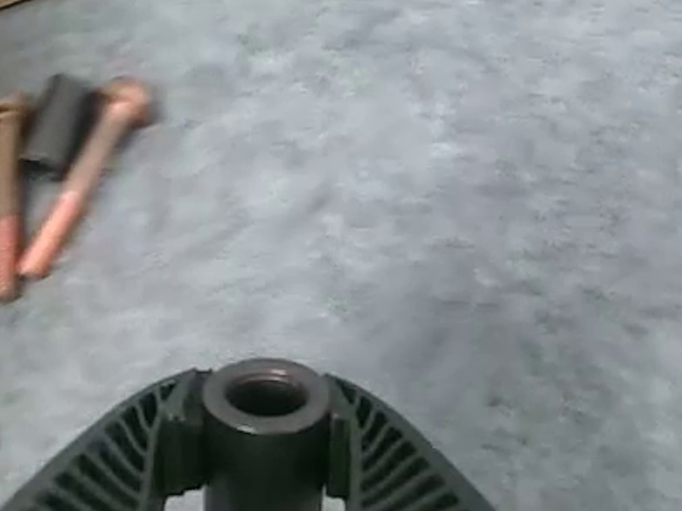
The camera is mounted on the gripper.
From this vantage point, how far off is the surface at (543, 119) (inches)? 11 in
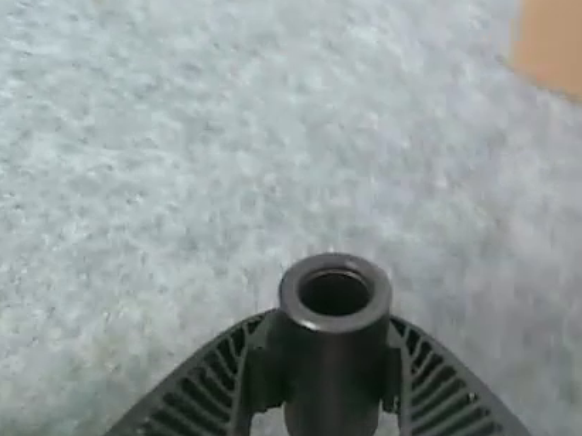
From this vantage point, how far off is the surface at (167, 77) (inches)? 13 in
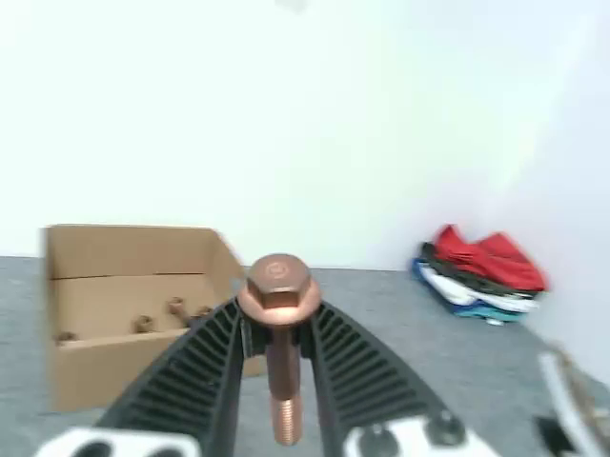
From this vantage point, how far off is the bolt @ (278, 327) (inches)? 4 in
